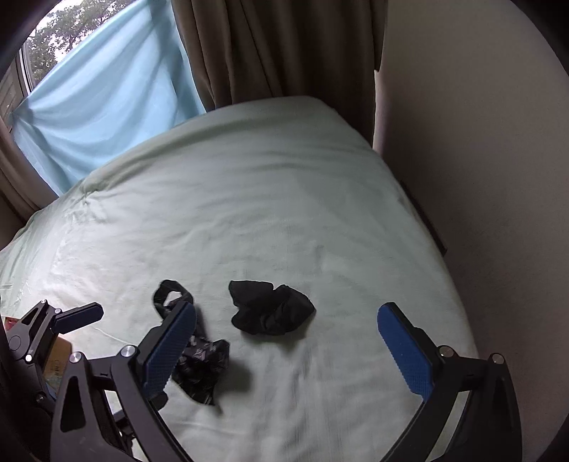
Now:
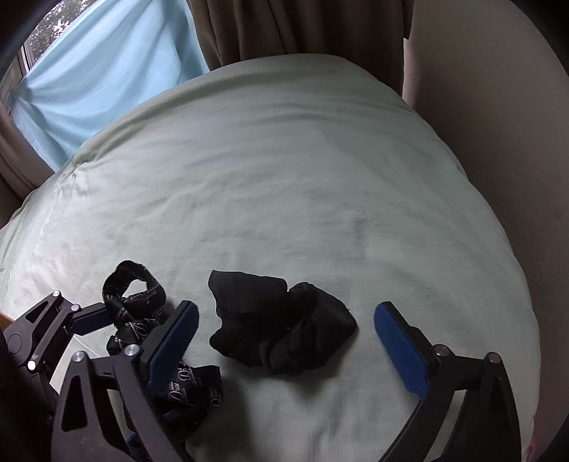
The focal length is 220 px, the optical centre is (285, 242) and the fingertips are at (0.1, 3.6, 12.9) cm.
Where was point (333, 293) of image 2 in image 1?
[300, 290]
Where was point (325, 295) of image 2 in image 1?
[295, 291]
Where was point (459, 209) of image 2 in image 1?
[394, 232]
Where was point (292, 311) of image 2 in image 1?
[276, 300]
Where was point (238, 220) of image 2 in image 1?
[242, 248]
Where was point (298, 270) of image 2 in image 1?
[281, 279]
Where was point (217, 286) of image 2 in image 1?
[235, 290]
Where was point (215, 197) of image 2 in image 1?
[224, 232]
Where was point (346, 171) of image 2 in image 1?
[313, 211]
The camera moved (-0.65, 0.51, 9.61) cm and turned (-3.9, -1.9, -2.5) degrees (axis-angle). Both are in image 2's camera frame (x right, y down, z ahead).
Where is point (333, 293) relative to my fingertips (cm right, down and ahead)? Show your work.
In image 1: (300, 290)
Lens distortion: small
With the camera's turn undone = (300, 290) rotated by (3.9, 1.9, 2.5) degrees = (305, 275)
Shift in x = 305 - 333 = -28 px
Pixels from centre = 305 - 285 = 20 px
Depth = (focal length × move right - pixels from centre × move ahead) / shift = (220 × (-0.65) - 20 × 9.61) / (-28) = (-143 - 192.2) / (-28) = -335.2 / (-28) = 12.0 cm
Right of the camera = (x - centre x) × depth / focal length = (333 - 285) × 12.0 / 220 = 2.6 cm
Down from the camera = (y - centre y) × depth / focal length = (293 - 242) × 12.0 / 220 = 2.8 cm
Offset = (right, down, depth) - fingertips = (2.6, 2.8, 12.0) - (0.1, 3.6, 12.9) = (2.5, -0.8, -0.9) cm
Between the fingers? maybe
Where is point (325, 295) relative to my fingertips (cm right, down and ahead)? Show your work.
In image 1: (295, 291)
Lens distortion: small
With the camera's turn undone = (295, 291) rotated by (3.9, 1.9, 2.5) degrees = (300, 276)
Shift in x = 300 - 325 = -25 px
Pixels from centre = 300 - 285 = 15 px
Depth = (focal length × move right - pixels from centre × move ahead) / shift = (220 × (-0.65) - 15 × 9.61) / (-25) = (-143 - 144.15) / (-25) = -287.15 / (-25) = 11.5 cm
Right of the camera ≈ 2.2 cm
Down from the camera ≈ 2.9 cm
Offset = (right, down, depth) - fingertips = (2.2, 2.9, 11.5) - (0.1, 3.6, 12.9) = (2.1, -0.7, -1.4) cm
Between the fingers? maybe
